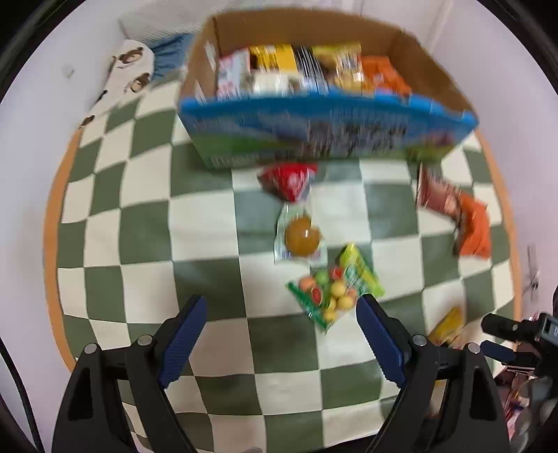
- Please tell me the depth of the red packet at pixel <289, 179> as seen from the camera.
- ~21.8 centimetres
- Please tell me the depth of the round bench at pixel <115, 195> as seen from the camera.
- ~22.5 centimetres
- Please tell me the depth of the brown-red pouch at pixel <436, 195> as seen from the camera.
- ~23.8 centimetres
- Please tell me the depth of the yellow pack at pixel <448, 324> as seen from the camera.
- ~21.2 centimetres
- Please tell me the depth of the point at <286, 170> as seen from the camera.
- ~21.9 centimetres
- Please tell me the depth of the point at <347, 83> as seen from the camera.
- ~24.3 centimetres
